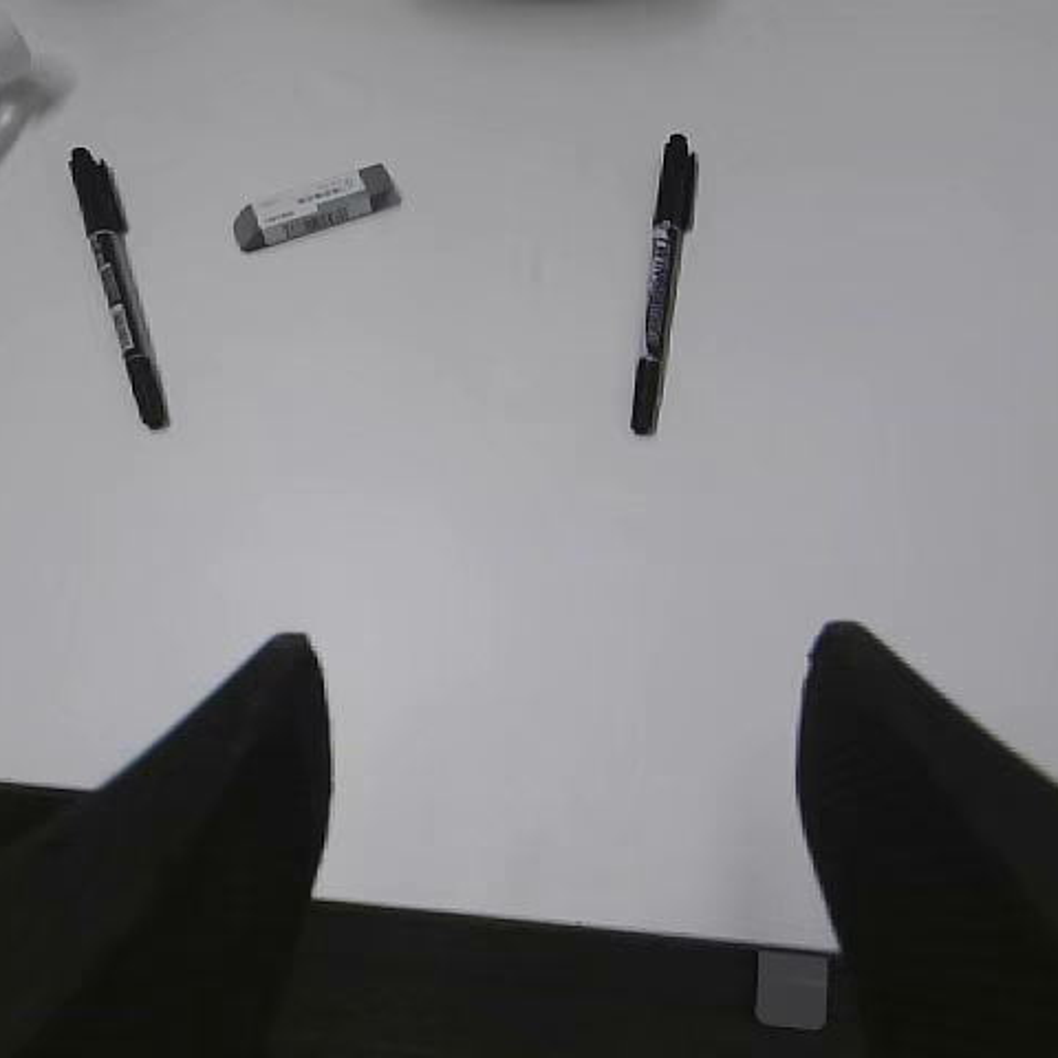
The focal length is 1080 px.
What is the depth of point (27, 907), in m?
0.071
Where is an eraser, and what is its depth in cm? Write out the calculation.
Pixel: (303, 210)
Endpoints: (234, 234), (391, 182)
Apparent size = √((391 − 234)² + (234 − 182)²) = 165 px
Physical size ≈ 6.4 cm
Depth = focal length × physical size / apparent size = 1080 × 6.4 / 165 = 41.9 cm
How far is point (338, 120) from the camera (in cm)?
46.1
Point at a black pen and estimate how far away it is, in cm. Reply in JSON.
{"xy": [93, 177], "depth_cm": 43.5}
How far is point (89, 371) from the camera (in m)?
0.402
